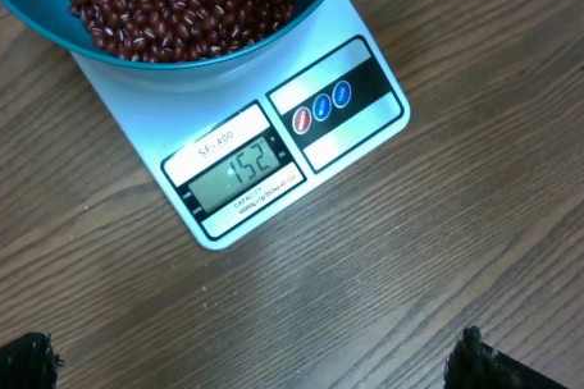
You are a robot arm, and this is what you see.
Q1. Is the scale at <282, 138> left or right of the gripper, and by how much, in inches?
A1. 0.6 in to the right to line up with the scale at <282, 138>.

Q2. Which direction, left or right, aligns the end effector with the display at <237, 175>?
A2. It's left for the display at <237, 175>.

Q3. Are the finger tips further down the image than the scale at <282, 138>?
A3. Yes.

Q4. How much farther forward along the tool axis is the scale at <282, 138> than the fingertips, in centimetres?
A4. Around 17.0 cm to go.

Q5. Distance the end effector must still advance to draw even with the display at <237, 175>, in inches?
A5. Roughly 6.3 in ahead of the tips.

